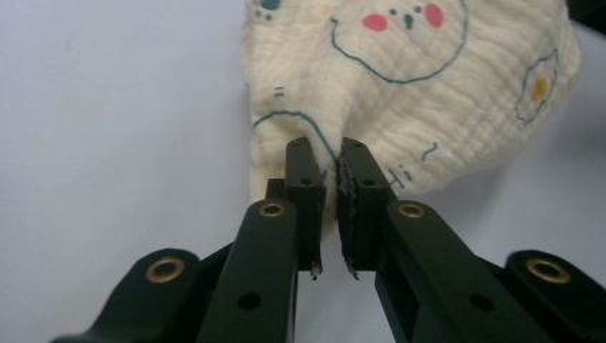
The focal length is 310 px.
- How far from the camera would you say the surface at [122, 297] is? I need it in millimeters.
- 54 mm
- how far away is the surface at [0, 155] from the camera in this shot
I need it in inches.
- 6.7 in
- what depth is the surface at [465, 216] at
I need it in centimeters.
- 18.9 cm
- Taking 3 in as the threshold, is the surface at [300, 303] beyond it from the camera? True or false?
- true
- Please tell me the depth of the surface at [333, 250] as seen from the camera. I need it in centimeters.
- 16.8 cm
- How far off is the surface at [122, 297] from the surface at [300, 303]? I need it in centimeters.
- 11.1 cm
